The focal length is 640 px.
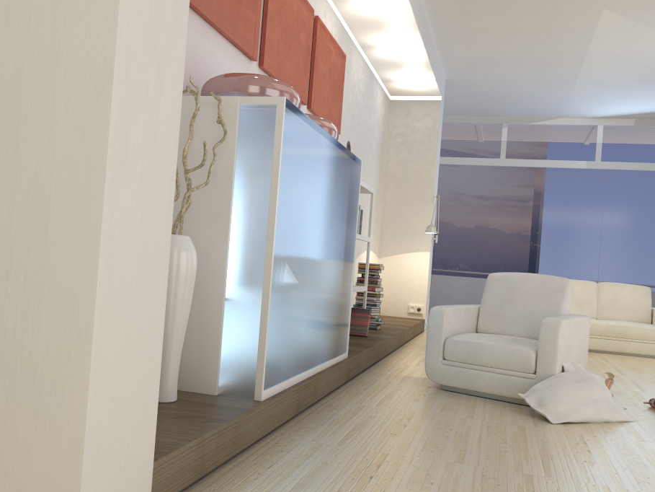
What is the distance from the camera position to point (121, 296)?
1.73m

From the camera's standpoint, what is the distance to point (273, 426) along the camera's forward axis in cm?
299

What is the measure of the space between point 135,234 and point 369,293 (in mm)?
5106

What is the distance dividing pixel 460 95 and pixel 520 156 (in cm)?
877

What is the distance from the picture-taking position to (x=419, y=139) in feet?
29.1

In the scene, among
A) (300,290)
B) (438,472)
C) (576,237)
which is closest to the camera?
(438,472)

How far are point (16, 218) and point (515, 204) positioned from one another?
664 inches

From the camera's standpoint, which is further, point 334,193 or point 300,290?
point 334,193

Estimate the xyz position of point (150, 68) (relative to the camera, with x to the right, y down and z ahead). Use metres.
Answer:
(-0.50, -0.49, 1.80)

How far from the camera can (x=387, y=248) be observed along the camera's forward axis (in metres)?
8.91

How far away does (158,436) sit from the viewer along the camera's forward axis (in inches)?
87.6

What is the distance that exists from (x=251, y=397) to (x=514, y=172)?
15.7m

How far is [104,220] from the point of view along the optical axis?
164 cm

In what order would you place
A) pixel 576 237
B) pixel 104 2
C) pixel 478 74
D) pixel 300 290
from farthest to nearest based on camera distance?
pixel 576 237
pixel 478 74
pixel 300 290
pixel 104 2

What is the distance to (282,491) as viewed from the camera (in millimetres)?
2232

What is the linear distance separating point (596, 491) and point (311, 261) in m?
1.78

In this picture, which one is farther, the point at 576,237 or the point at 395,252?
the point at 576,237

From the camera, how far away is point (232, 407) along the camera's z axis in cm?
275

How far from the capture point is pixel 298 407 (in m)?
3.36

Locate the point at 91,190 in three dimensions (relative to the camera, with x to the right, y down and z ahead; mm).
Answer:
(-605, -141, 1646)

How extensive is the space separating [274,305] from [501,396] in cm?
197

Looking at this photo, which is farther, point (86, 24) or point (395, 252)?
point (395, 252)

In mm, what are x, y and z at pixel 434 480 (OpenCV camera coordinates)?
(415, 913, 2468)
